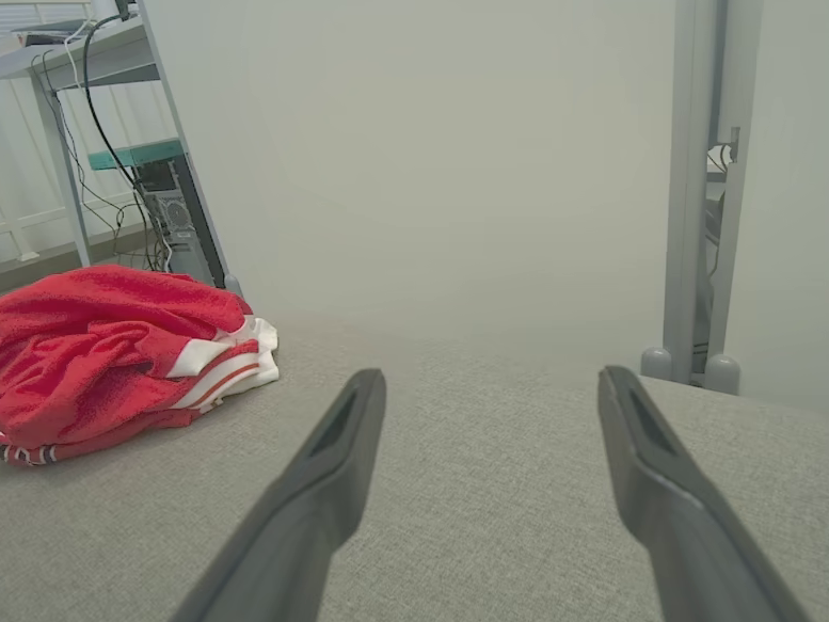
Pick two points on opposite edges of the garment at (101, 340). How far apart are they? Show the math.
Actual size ≈ 12.3 cm
Opposite edges: (82, 269), (128, 437)
Size in the image = √((128 − 82)² + (437 − 269)²) = 174 px
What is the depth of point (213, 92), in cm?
91.2
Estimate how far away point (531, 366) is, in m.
0.412
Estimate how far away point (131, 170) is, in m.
1.422
